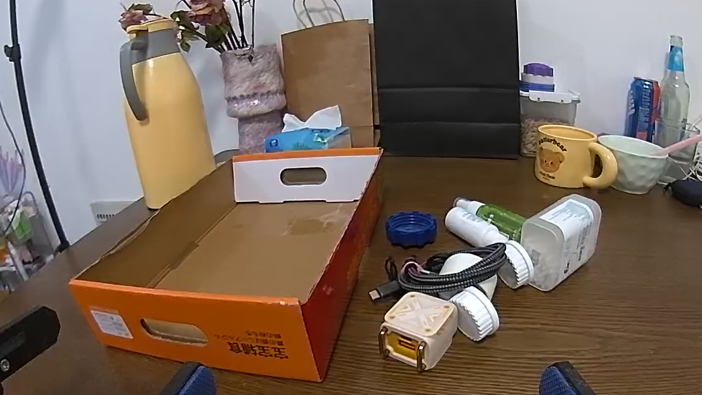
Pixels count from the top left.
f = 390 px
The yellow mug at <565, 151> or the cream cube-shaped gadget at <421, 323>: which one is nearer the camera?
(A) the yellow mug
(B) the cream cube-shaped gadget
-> B
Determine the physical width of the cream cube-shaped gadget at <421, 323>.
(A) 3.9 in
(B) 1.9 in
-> B
